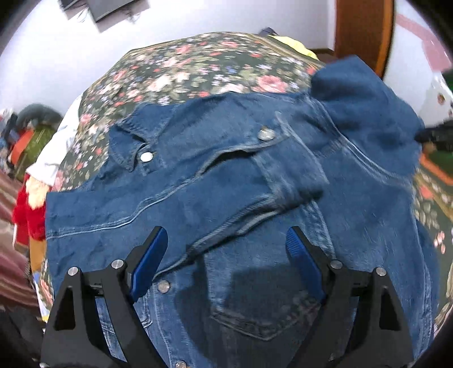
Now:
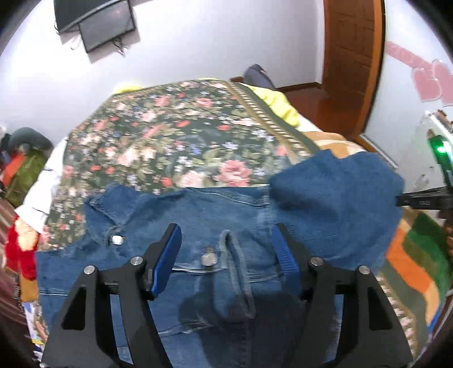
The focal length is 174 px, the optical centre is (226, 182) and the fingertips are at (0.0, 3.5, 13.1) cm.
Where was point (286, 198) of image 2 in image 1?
[330, 88]
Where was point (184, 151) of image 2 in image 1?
[220, 71]
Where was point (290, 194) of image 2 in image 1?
[333, 83]
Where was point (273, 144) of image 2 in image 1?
[304, 67]
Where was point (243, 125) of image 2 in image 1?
[273, 55]
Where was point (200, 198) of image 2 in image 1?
[245, 98]
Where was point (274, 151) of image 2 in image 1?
[305, 72]
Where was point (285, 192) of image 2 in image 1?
[329, 81]
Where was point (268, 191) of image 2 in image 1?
[309, 92]
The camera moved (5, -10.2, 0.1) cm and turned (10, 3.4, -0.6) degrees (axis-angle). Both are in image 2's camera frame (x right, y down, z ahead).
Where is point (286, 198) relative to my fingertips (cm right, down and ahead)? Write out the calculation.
Same point in image 1: (330, 88)
Lens distortion: too large to triangulate
Depth by eye ≈ 18.6 cm
Right of the camera ≈ 6.7 cm
Down from the camera ≈ 1.8 cm
Offset = (right, down, depth) − fingertips = (6.7, 1.8, 18.6) − (0.0, 3.5, 13.1) = (6.7, -1.7, 5.5) cm
Between the fingers? no
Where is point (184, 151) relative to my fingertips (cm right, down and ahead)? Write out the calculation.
Same point in image 1: (220, 71)
Lens distortion: too large to triangulate
Depth by eye ≈ 31.3 cm
Right of the camera ≈ -7.8 cm
Down from the camera ≈ -5.8 cm
Offset = (right, down, depth) − fingertips = (-7.8, -5.8, 31.3) − (0.0, 3.5, 13.1) = (-7.8, -9.3, 18.2) cm
Between the fingers? no
